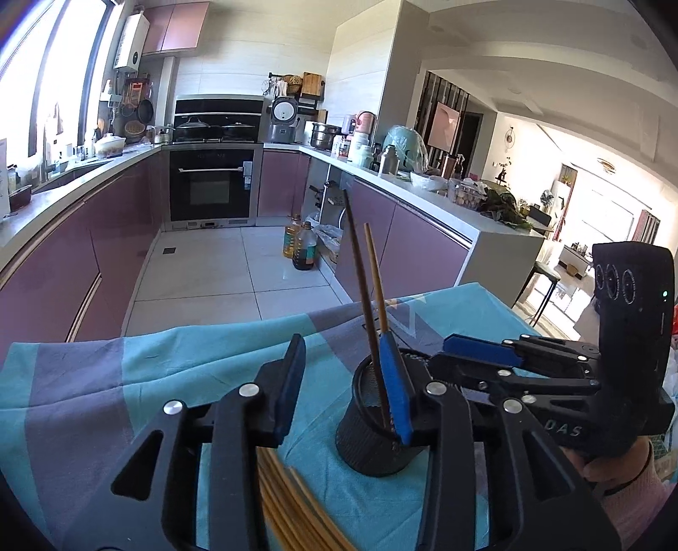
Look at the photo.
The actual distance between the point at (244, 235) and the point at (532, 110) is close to 4.55 m.
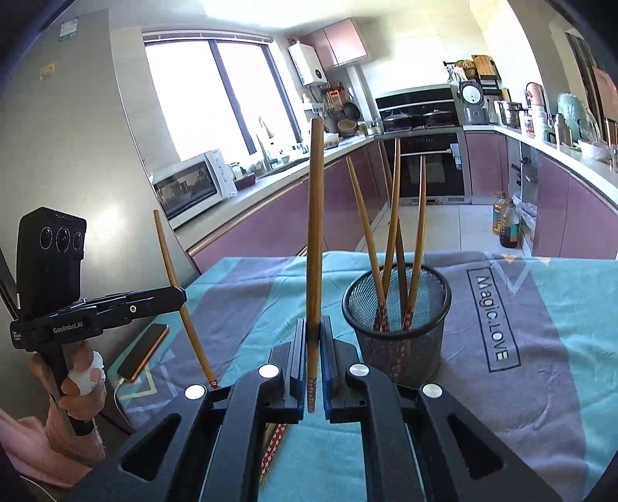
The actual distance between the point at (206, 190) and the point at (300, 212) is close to 0.46 m.
